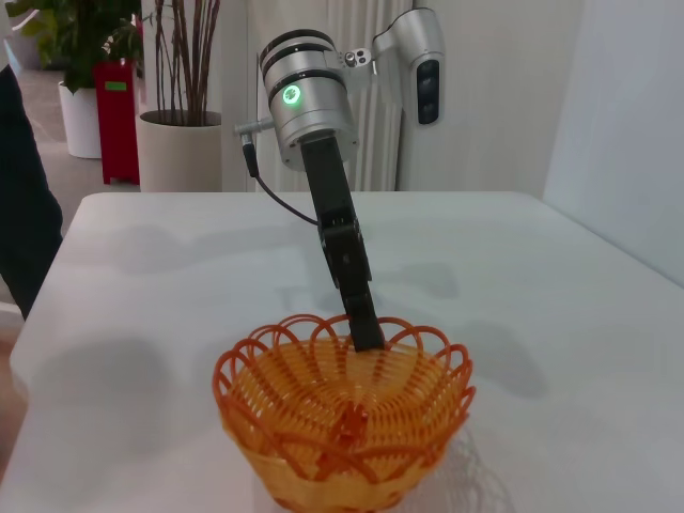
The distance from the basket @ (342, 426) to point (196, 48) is 220.4cm.
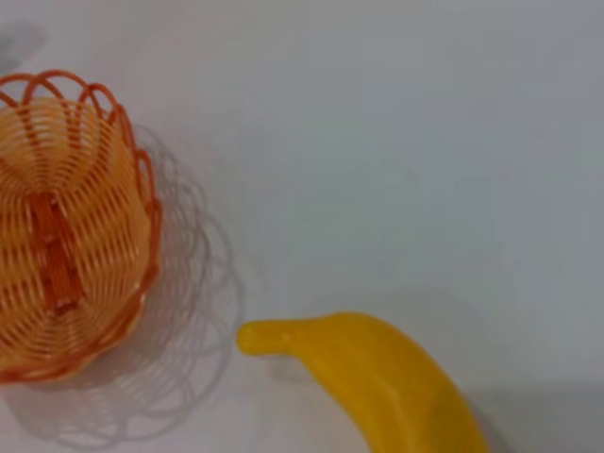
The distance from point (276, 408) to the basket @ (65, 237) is 14.0cm.
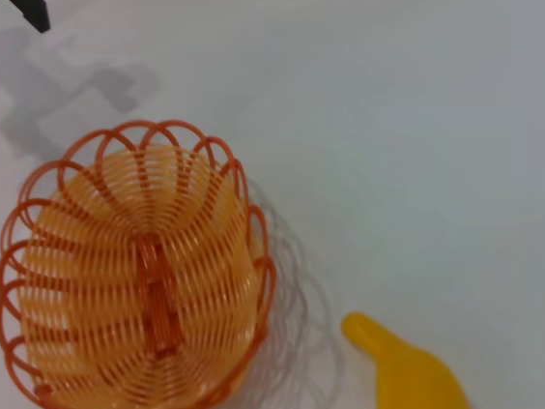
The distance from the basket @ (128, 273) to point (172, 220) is 3.8cm.
